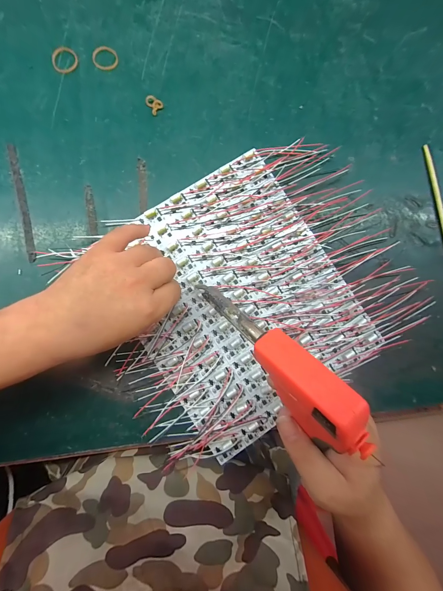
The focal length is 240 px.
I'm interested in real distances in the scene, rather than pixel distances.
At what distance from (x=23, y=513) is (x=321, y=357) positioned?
0.315 metres

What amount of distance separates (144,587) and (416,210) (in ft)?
1.498

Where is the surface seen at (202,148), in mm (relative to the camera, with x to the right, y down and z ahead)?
(-24, -184, 302)

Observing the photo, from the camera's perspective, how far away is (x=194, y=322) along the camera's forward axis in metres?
0.284

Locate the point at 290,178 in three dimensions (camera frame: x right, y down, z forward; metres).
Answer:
(0.086, -0.146, 0.302)

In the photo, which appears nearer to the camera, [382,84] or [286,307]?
[286,307]

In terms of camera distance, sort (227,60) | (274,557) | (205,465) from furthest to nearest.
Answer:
(227,60) → (205,465) → (274,557)

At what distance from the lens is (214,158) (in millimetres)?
304

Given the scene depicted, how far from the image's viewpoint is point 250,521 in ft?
0.769

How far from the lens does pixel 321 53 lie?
321 millimetres

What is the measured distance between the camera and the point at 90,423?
0.273m

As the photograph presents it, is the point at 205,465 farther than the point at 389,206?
No

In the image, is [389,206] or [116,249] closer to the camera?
[116,249]

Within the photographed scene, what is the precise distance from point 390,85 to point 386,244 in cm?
22.5

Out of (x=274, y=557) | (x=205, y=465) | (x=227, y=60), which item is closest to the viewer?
(x=274, y=557)

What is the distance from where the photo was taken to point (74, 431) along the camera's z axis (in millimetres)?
271

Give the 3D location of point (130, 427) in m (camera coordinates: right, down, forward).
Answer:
(-0.101, 0.147, 0.274)

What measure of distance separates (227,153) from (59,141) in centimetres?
20.1

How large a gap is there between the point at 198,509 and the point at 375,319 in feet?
0.932

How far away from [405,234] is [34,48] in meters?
0.516

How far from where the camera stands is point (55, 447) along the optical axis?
26.8 cm

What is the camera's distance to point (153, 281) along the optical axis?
0.210 meters

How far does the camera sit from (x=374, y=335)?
291 millimetres
